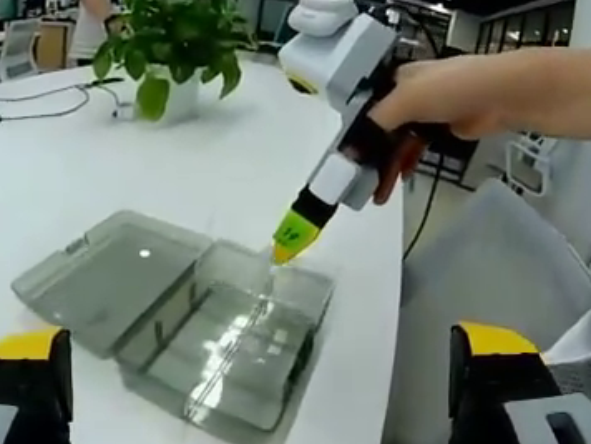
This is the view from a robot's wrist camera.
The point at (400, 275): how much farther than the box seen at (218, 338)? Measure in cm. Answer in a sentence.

Seen from the camera, the point at (400, 275) lies further off than the box seen at (218, 338) by about 13.4 centimeters.

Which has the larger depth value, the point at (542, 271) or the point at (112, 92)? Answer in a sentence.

Of the point at (542, 271) and the point at (112, 92), the one farther from the camera is the point at (112, 92).

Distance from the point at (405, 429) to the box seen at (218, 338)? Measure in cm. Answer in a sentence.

The straight-line distance between the box seen at (218, 338) and the point at (405, 429) is 17.8 centimeters.

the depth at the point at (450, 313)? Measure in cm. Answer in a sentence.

The point at (450, 313) lies at roughly 32.0 centimeters from the camera.

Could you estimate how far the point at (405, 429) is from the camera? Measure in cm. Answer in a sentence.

Relative to the camera, the point at (405, 429) sits at a depth of 24.6 centimeters.

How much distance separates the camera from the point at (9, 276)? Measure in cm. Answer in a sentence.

The distance from the camera to the point at (9, 276) is 25.0 centimeters.

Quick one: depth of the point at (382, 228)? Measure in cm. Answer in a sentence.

The depth at the point at (382, 228) is 50.5 centimeters.

